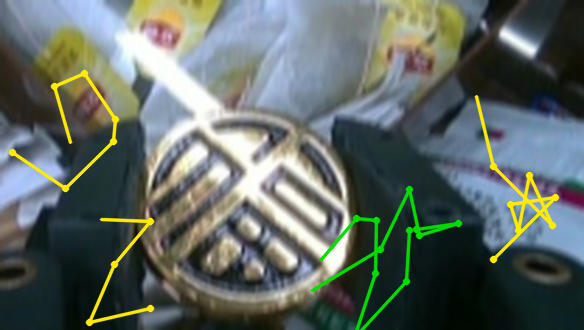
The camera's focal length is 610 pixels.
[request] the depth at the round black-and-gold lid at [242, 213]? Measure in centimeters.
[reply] The round black-and-gold lid at [242, 213] sits about 8.9 cm away.
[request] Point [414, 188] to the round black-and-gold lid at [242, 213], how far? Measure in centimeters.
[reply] Looks like 2.4 cm.
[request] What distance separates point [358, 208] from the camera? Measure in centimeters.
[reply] I'd estimate 9.3 cm.
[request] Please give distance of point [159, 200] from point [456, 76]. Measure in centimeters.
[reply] That's roughly 10.6 cm.
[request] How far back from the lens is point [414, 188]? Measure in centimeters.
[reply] It's about 8.3 cm away.
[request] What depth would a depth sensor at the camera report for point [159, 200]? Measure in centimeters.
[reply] About 8.9 cm from the camera.
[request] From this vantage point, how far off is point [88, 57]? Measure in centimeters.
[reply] Roughly 15.5 cm from the viewpoint.
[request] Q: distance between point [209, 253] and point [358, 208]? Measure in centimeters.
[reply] About 2.3 cm apart.
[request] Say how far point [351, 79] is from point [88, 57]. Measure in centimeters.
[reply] Roughly 6.9 cm.
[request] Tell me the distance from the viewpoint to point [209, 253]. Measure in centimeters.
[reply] 8.6 cm, roughly.
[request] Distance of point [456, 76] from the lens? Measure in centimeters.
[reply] 17.0 cm, roughly.
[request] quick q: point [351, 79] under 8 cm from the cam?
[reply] no
